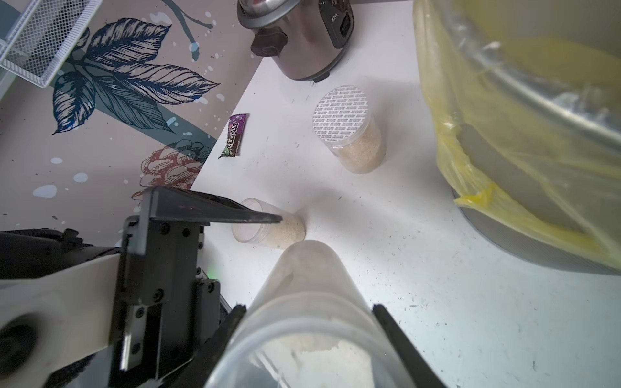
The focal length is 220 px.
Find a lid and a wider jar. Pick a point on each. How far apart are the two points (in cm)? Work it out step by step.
Lid: at (341, 109), depth ≈ 30.2 cm
Wider jar: at (346, 128), depth ≈ 29.1 cm
Gap in the image plane ≈ 2.8 cm
Depth gap = 30.2 − 29.1 = 1.1 cm
Distance = √(gap in the image plane² + depth gap²) = √(2.8² + 1.1²) = 3.0 cm
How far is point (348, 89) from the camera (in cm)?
30.8
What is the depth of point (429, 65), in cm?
14.3
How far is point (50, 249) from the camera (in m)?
0.155
